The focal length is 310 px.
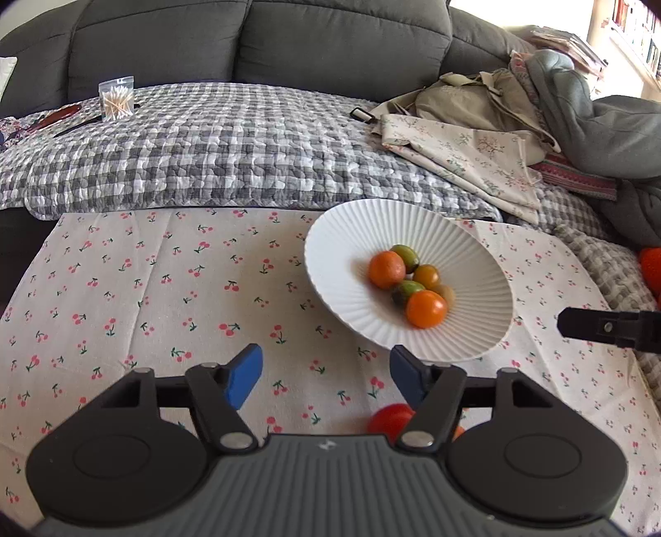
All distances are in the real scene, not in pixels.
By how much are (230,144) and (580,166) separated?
27.24 inches

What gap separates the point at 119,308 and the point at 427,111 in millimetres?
717

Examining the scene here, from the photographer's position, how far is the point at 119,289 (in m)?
0.251

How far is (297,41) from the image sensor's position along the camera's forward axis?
0.632 m

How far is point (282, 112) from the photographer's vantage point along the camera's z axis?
0.492 m

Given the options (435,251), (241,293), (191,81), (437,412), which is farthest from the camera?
(191,81)

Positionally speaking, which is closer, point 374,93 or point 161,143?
point 161,143

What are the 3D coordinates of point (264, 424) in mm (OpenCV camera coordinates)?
(-44, 104, 198)

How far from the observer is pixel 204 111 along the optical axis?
0.445 meters

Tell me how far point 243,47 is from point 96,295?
2.517 feet

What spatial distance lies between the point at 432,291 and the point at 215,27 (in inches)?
34.10

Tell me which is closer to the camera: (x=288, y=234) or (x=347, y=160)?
(x=288, y=234)

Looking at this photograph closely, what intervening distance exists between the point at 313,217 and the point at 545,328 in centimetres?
31.9

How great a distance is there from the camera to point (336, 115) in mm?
552

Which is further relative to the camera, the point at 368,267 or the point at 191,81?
the point at 191,81

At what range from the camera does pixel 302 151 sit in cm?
38.5

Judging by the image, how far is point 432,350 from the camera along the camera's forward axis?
0.222m

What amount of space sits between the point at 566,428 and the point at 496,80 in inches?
33.90

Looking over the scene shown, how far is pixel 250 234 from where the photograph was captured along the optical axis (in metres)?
0.332

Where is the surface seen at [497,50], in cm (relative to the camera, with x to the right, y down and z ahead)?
(56.8, -75.7, 69.4)

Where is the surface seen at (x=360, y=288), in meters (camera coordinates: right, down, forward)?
(0.031, 0.010, 0.283)

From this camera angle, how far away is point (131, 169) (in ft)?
1.059

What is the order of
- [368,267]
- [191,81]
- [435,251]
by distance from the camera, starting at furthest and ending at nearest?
[191,81] > [435,251] > [368,267]
